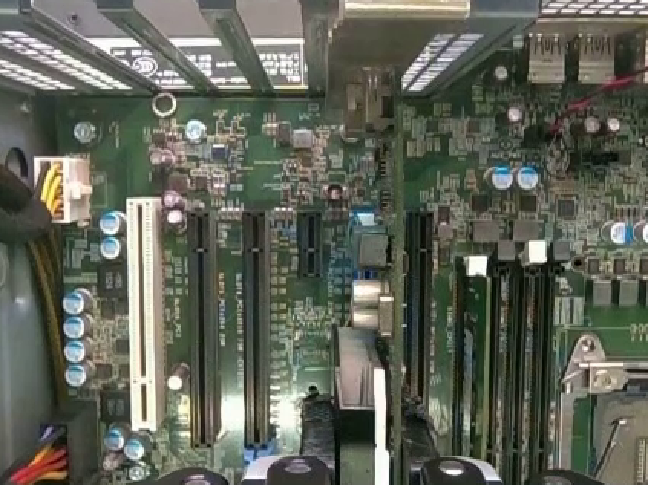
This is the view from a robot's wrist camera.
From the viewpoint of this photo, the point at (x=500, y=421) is 235 mm away.
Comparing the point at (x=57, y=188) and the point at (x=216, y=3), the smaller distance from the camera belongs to the point at (x=216, y=3).
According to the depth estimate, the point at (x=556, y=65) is 209 mm from the camera.
